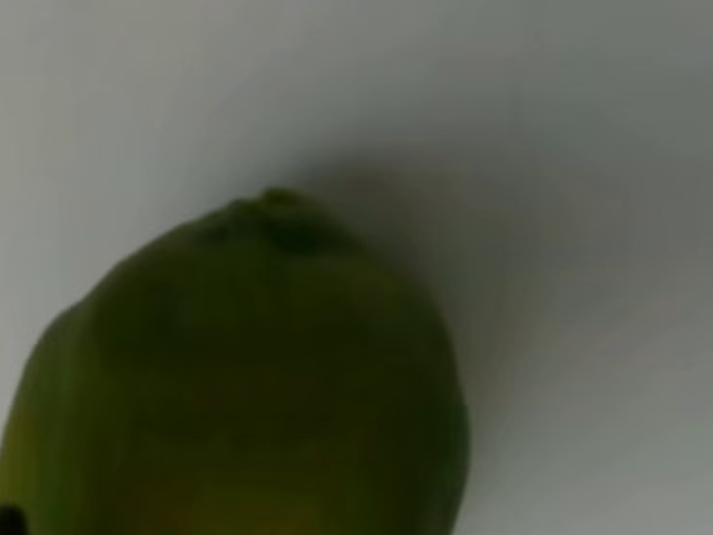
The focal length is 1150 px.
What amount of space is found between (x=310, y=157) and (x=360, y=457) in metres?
0.065

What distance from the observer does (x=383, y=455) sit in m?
0.136

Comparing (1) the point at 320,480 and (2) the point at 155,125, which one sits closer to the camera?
(1) the point at 320,480

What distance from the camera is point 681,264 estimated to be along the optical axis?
6.96 inches

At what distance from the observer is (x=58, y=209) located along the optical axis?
195 mm

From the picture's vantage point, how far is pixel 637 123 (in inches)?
6.85

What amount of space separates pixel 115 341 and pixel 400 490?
3.8 centimetres

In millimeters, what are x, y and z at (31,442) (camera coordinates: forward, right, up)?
(139, -38, -20)

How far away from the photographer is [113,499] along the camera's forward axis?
0.421 ft

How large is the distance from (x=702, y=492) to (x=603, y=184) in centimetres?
5.3

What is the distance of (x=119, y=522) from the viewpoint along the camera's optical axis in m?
0.127

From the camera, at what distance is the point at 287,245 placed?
15.0cm

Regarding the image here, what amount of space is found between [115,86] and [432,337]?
70mm

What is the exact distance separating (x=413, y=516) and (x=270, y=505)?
20 millimetres

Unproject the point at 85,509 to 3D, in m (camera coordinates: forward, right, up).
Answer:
(0.129, -0.029, -0.026)

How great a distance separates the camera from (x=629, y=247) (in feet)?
0.584

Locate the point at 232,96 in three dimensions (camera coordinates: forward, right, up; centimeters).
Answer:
(18.5, -2.0, 2.7)

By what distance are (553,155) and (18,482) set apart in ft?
0.298

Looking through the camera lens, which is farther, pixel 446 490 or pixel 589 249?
pixel 589 249

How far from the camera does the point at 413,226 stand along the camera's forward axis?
184mm

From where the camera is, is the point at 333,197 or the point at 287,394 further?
the point at 333,197
